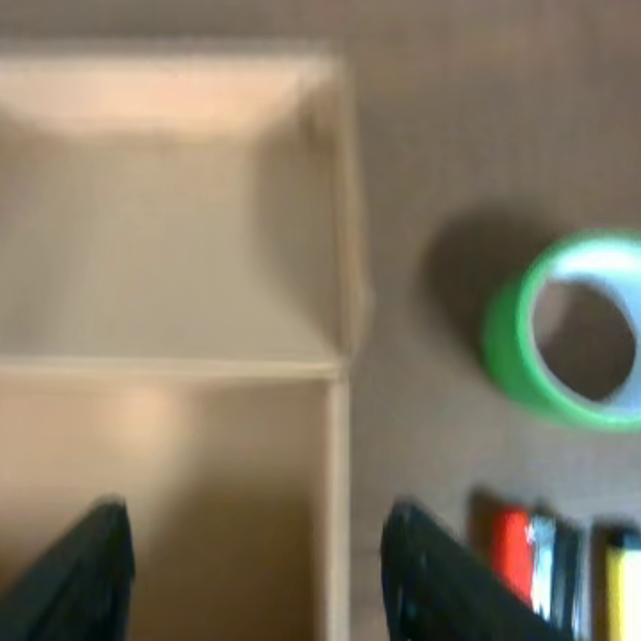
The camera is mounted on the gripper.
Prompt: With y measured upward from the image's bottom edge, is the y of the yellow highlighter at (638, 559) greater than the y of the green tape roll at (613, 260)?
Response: no

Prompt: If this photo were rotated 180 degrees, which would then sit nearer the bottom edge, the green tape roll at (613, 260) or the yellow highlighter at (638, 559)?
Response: the green tape roll

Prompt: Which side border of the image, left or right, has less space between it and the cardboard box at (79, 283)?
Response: left

